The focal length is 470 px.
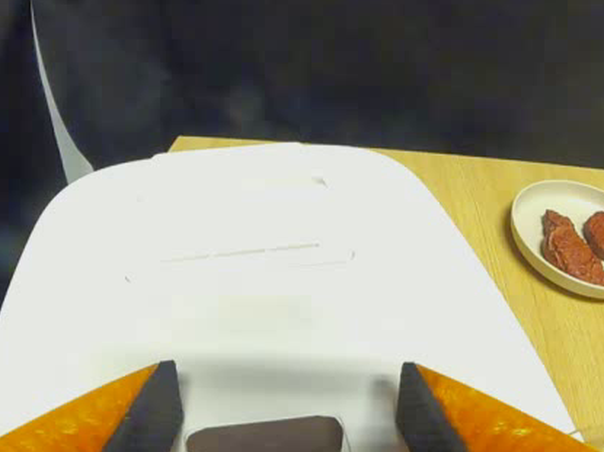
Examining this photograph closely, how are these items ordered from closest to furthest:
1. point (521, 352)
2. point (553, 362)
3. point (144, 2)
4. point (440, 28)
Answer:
1. point (521, 352)
2. point (553, 362)
3. point (440, 28)
4. point (144, 2)

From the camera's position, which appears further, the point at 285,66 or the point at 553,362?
the point at 285,66

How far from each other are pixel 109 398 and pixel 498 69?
646mm

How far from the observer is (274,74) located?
0.688 m

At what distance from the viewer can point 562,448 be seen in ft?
0.311

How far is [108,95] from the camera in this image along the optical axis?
784mm

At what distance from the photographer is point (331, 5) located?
22.69 inches

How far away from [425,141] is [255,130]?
0.288 m

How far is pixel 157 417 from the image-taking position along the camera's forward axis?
0.133 meters

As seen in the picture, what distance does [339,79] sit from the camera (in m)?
0.665

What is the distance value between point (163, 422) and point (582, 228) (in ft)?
1.760

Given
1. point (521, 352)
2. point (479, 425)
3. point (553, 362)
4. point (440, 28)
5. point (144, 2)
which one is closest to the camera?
point (479, 425)

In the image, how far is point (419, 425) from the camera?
5.16 inches

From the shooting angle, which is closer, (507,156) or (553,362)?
(553,362)

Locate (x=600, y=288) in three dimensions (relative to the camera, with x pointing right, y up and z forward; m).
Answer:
(0.306, -0.079, 0.407)

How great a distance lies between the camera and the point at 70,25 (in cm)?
67.6

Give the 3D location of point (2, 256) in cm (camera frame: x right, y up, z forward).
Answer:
(-55.2, -7.5, 73.5)

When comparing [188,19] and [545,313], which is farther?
[188,19]

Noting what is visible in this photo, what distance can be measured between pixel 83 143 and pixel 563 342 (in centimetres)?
89.9

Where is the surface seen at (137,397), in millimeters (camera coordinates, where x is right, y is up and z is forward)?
(-51, -63, 132)

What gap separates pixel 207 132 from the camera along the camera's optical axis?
0.812 meters

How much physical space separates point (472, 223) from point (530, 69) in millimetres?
275
